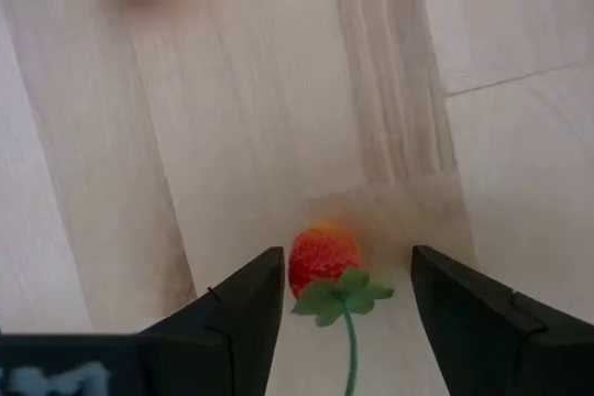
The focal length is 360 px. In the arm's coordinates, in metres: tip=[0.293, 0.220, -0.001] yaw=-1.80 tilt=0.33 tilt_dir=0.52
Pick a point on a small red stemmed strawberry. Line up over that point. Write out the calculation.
Small red stemmed strawberry: pixel (325, 255)
Spot straight below the gripper: (346, 259)
Gap right in the picture ≈ -0.005 m
Gap up in the picture ≈ 0.004 m
Picture right, in the arm's axes = (cos(yaw), sin(yaw)) = (cos(-1.80), sin(-1.80)) = (-0.227, -0.974)
Picture up, in the arm's axes = (-sin(yaw), cos(yaw)) = (0.974, -0.227)
Move = gap right × picture right + gap up × picture up = -0.005 × (-0.227, -0.974) + 0.004 × (0.974, -0.227) = (0.005, 0.004) m
Target = tip + move = (0.293, 0.220) + (0.005, 0.004) = (0.298, 0.224) m
Distance to move = √(0.005² + 0.004²) = 0.006 m
Lined up before moving (within 0.02 m)? 0.006 < 0.02, so yes
